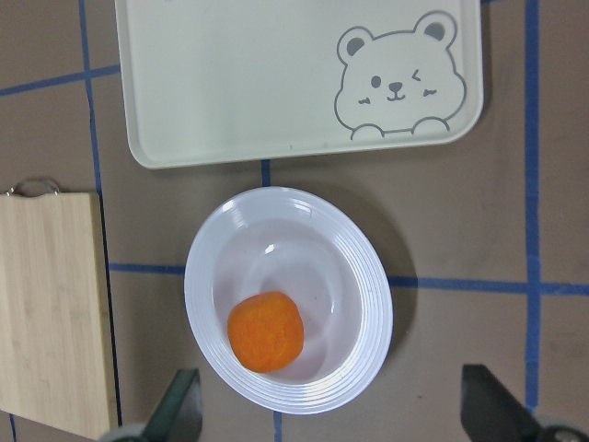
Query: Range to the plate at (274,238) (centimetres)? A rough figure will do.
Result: 43
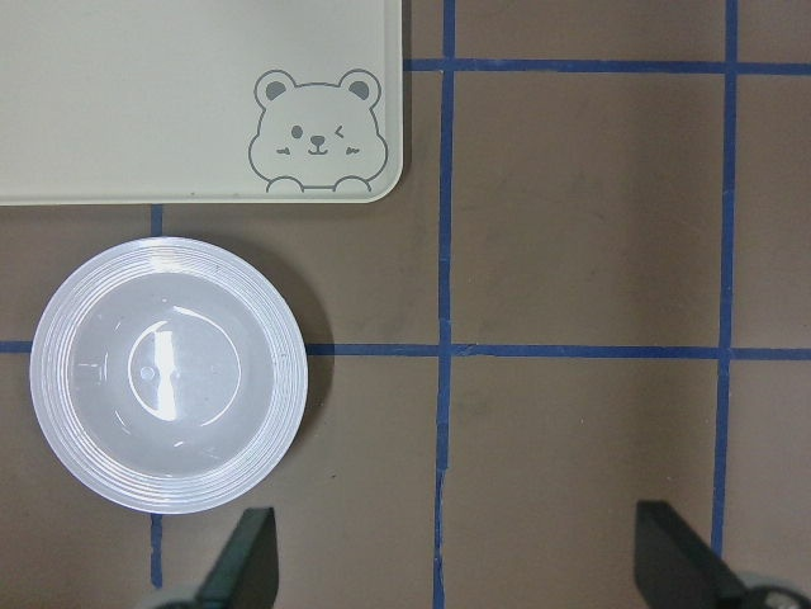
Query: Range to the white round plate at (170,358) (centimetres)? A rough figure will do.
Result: 50
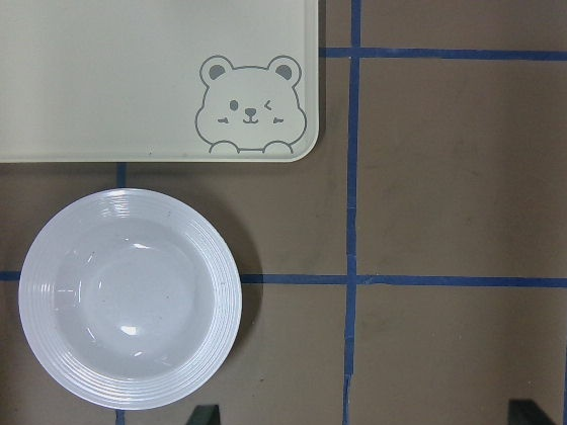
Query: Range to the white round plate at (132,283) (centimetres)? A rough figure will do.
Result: 50
